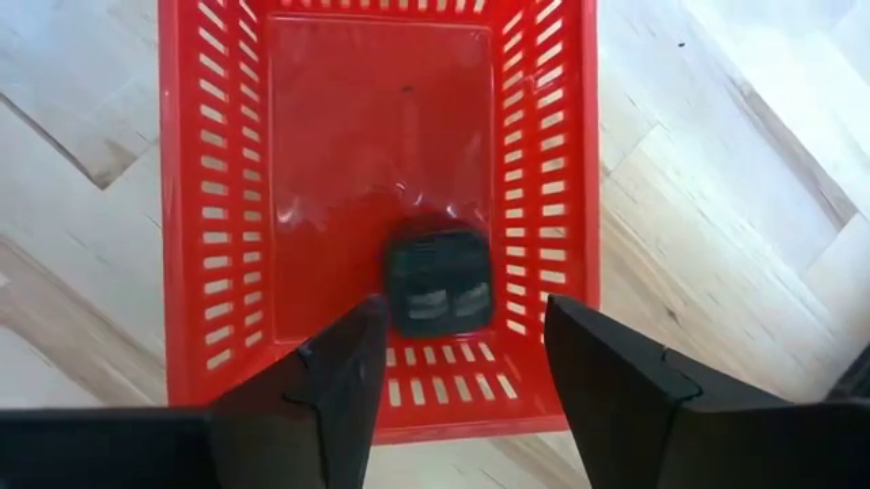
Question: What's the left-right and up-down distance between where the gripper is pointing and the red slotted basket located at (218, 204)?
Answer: 77 mm to the left, 19 mm up.

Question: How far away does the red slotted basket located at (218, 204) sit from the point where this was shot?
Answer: 136 mm.

